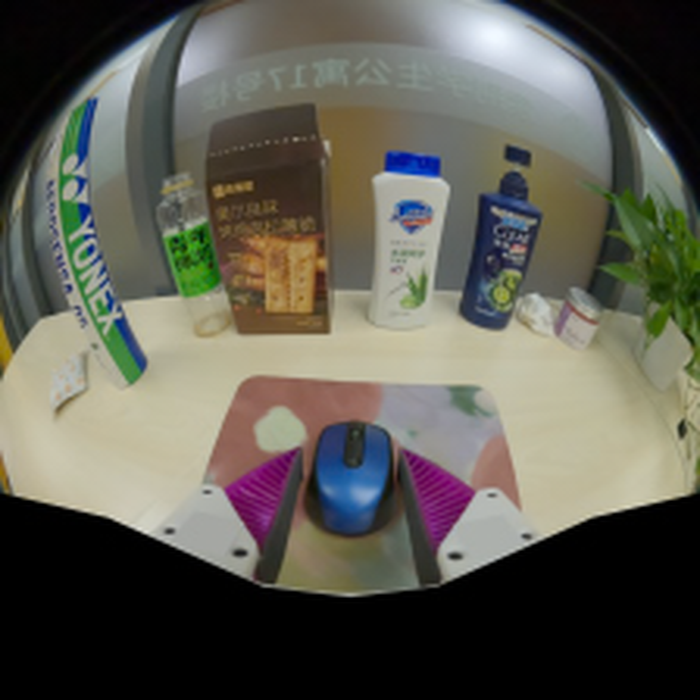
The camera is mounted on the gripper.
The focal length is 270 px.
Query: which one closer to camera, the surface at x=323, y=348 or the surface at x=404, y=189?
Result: surface at x=404, y=189
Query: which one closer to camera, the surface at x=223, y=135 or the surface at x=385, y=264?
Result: surface at x=223, y=135
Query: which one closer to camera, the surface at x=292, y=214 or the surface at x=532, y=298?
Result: surface at x=292, y=214
